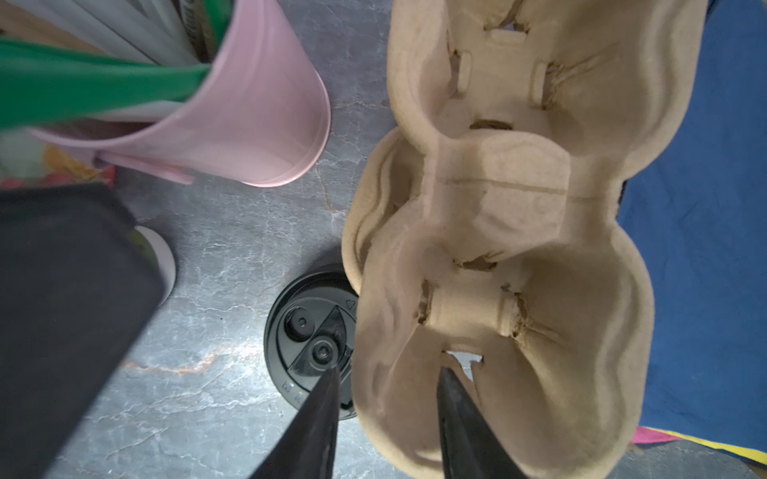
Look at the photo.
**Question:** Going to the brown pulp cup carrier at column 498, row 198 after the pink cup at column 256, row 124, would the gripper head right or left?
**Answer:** Right.

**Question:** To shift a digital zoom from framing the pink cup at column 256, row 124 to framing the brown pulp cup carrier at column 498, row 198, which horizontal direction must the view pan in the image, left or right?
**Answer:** Right.

